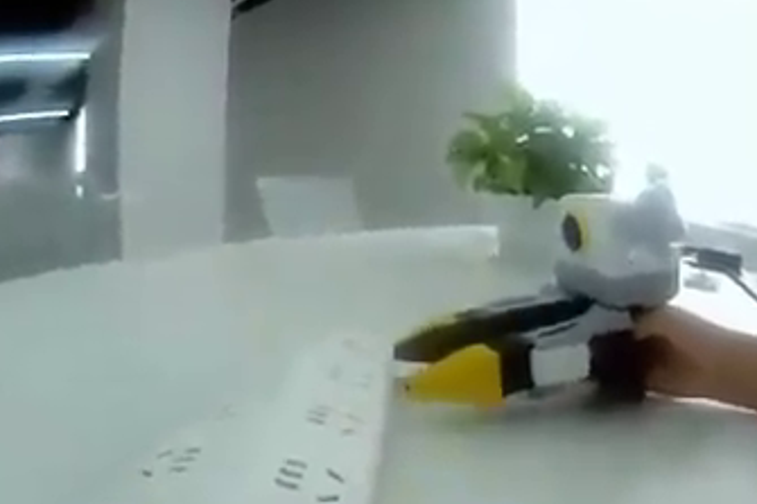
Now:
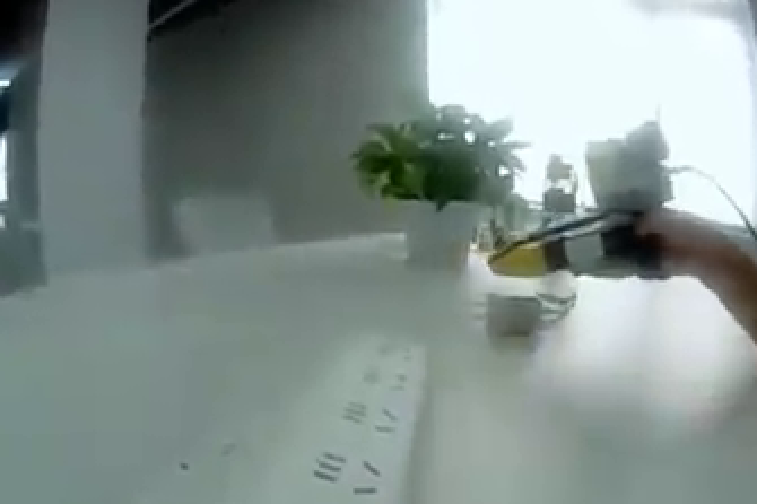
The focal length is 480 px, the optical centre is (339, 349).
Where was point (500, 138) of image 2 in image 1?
[597, 136]
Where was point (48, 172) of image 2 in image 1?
[130, 145]
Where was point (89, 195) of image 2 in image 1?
[171, 169]
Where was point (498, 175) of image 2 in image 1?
[596, 173]
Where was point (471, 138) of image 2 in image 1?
[570, 134]
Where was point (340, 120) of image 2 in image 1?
[429, 106]
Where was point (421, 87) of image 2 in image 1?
[514, 76]
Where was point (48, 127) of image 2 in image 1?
[129, 101]
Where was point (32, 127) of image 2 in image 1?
[113, 100]
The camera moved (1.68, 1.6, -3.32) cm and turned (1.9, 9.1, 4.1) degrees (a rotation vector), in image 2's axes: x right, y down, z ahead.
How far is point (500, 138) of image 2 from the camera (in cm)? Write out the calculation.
Match in image 1: (597, 136)
Lens distortion: too large to triangulate
Depth by eye ≈ 84.6 cm
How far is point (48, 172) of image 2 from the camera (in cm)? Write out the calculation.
Match in image 1: (130, 145)
Lens distortion: too large to triangulate
Depth by eye ≈ 204.7 cm
